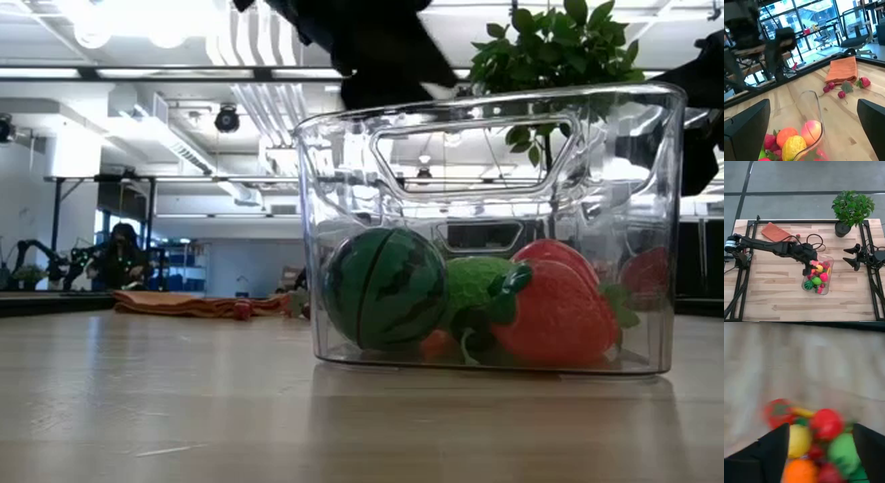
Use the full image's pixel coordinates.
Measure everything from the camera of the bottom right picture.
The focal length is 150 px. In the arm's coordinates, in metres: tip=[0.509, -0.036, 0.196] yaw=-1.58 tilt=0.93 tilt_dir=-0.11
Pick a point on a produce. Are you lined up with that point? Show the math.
Produce: at (799, 441)
Going straight down, the gripper lands at: (803, 464)
Error right in the image ≈ -0.007 m
Error up in the image ≈ 0.031 m
Image right, in the arm's axes = (cos(yaw), sin(yaw)) = (cos(-1.58), sin(-1.58)) = (-0.009, -1.000)
Image up, in the arm's axes = (-sin(yaw), cos(yaw)) = (1.000, -0.009)
Move = error right × image right + error up × image up = -0.007 × (-0.009, -1.000) + 0.031 × (1.000, -0.009) = (0.031, 0.007) m
Target = tip + move = (0.509, -0.036) + (0.031, 0.007) = (0.540, -0.029) m
Length of the move = √(0.031² + 0.007²) = 0.032 m
Lined up (within 0.02 m)? 0.032 ≥ 0.02, so no
